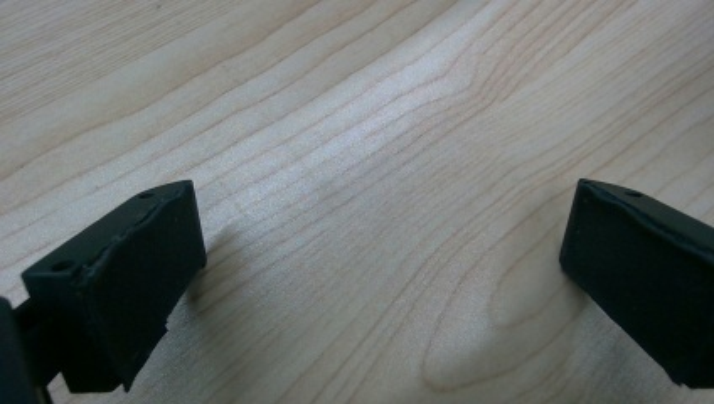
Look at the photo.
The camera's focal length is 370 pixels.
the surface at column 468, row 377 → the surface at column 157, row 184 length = 4 inches
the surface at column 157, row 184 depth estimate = 4 inches
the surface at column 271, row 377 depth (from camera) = 3 inches
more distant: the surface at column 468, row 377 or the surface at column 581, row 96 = the surface at column 581, row 96
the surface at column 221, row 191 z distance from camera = 4 inches
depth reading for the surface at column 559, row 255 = 4 inches
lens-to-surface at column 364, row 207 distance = 4 inches
